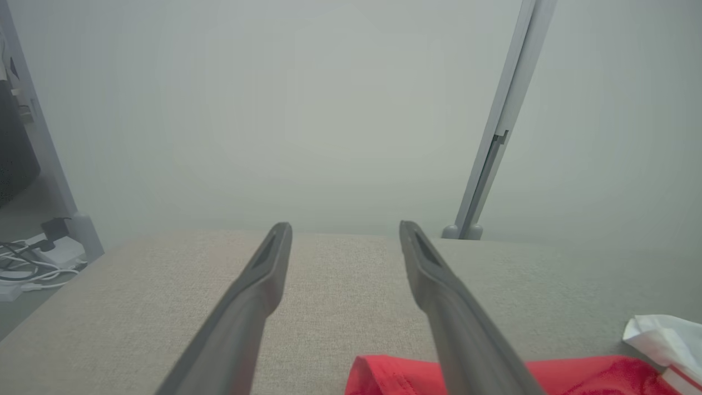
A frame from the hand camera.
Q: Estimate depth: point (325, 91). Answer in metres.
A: 0.583 metres
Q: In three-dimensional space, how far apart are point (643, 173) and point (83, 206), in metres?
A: 1.471 metres
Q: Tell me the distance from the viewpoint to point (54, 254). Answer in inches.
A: 31.6 inches
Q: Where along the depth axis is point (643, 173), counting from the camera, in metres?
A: 0.722 metres
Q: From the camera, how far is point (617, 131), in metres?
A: 0.666 metres
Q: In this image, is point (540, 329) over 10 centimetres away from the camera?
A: yep
